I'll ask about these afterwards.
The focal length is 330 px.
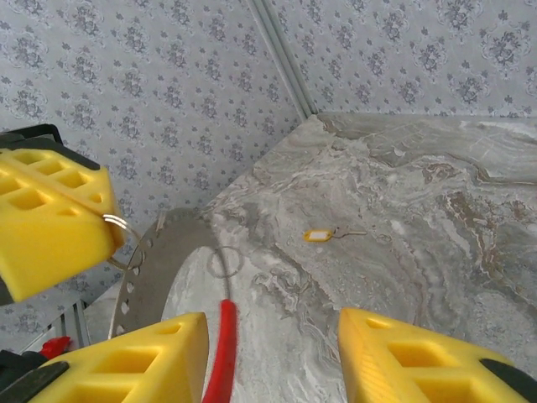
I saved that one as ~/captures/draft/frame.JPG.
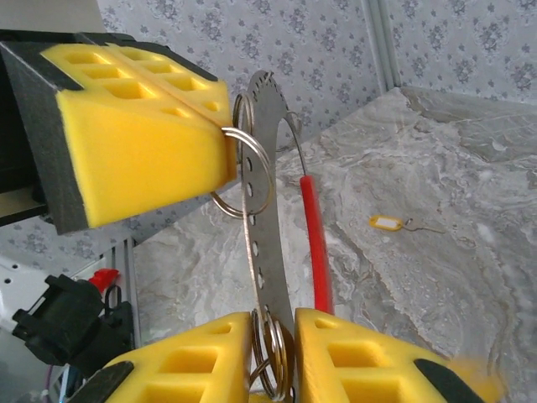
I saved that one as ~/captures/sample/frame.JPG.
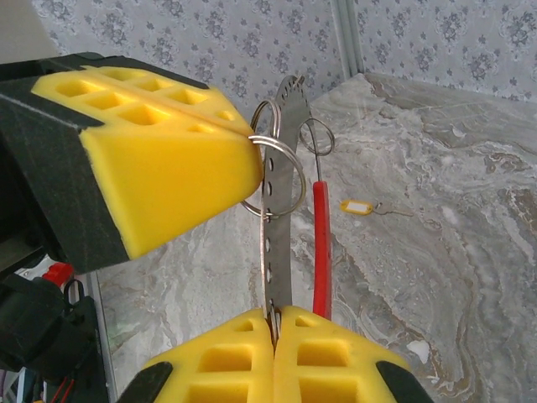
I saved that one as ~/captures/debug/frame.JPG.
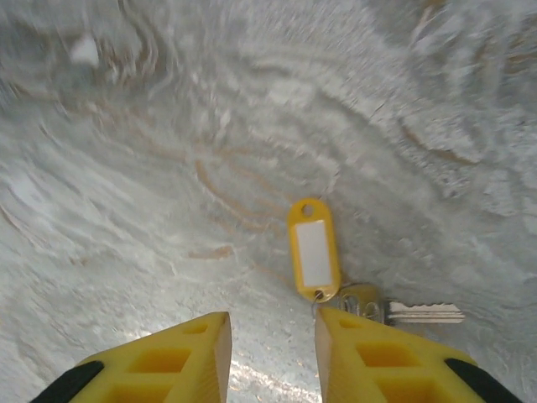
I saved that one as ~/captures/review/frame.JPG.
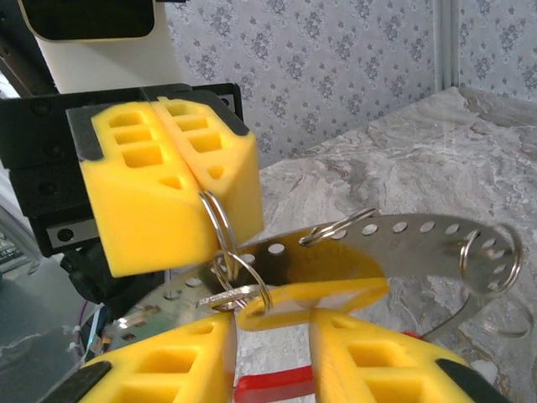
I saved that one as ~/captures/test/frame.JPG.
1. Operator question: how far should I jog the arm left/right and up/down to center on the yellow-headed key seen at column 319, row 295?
12 mm to the right and 13 mm up, roughly.
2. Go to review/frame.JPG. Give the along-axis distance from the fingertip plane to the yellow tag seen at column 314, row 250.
62 mm forward.
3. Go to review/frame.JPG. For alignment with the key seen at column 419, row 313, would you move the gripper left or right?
It's right for the key seen at column 419, row 313.
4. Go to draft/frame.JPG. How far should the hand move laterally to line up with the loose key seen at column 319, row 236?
It comes to 77 mm to the right.
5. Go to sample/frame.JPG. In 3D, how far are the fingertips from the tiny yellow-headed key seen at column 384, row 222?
403 mm.
